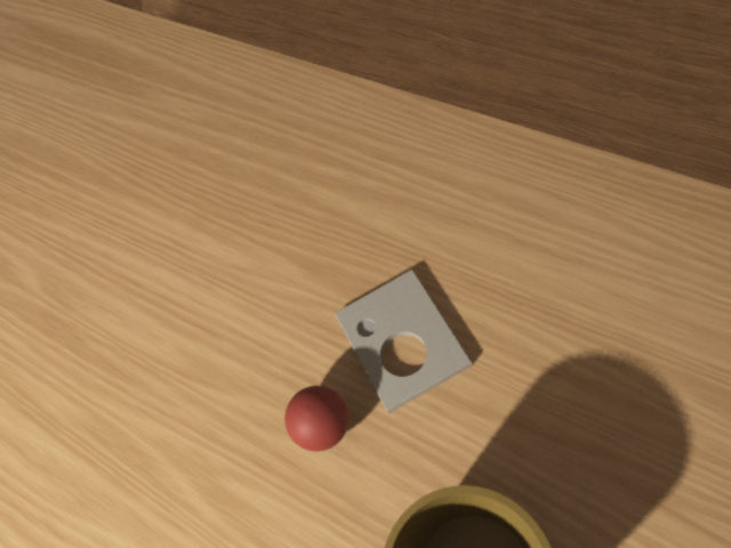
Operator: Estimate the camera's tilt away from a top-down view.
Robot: around 28°
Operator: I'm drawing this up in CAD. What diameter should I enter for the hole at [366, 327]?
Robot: around 1.4 centimeters
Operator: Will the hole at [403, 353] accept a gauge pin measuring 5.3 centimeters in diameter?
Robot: no
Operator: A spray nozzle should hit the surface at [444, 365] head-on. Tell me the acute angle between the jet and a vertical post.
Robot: around 0°
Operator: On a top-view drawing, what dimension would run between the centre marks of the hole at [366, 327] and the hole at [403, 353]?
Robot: around 3.4 centimeters
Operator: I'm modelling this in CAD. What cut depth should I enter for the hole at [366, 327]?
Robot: around 0.4 centimeters
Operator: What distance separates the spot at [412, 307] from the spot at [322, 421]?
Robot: around 10.7 centimeters
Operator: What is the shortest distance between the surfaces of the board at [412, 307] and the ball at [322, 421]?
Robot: around 2.3 centimeters
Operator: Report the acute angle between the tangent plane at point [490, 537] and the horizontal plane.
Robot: around 0°
